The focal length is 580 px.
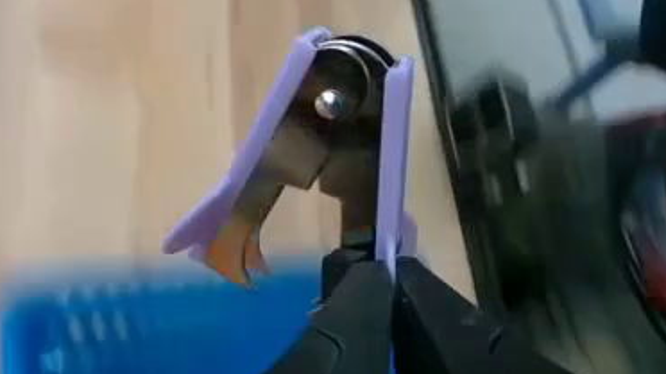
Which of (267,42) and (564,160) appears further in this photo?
(564,160)

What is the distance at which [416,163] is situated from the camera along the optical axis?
1.115 feet

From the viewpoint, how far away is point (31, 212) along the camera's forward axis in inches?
8.60

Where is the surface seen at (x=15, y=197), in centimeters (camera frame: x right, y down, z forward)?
(-11.9, 0.4, 21.7)

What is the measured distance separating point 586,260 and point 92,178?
0.551m

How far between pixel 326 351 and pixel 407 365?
0.021 meters

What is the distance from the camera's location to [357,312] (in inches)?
3.20

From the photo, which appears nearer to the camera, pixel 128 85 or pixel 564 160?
pixel 128 85

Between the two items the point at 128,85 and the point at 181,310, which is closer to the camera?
the point at 181,310

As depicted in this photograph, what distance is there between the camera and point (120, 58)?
0.267 meters

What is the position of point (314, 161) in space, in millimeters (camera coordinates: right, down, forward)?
(-4, -5, 124)

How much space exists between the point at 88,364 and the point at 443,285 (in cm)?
15.4

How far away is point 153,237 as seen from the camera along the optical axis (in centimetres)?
23.9

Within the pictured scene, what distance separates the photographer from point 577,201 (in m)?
0.655

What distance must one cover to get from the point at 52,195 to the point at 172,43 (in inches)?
3.94

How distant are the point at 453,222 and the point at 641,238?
39.6cm

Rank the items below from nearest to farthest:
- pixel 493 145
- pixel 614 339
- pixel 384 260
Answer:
pixel 384 260 < pixel 493 145 < pixel 614 339

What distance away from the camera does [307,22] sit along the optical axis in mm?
344

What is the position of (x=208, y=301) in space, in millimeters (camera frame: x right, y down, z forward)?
(-45, 41, 211)

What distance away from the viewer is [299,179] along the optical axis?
0.410 ft

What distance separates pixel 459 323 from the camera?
0.255 ft

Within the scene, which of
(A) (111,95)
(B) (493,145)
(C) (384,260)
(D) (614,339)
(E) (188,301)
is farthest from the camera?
(D) (614,339)

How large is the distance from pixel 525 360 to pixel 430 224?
0.260 m
